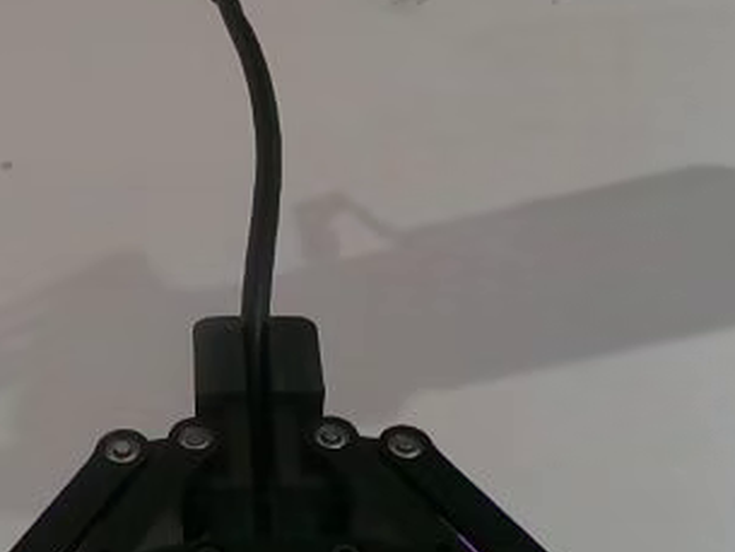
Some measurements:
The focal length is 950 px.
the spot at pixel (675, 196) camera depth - 351 mm
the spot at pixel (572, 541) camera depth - 272 mm
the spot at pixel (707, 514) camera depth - 274 mm
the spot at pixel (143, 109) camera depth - 426 mm
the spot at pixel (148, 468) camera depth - 146 mm
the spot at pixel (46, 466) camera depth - 305 mm
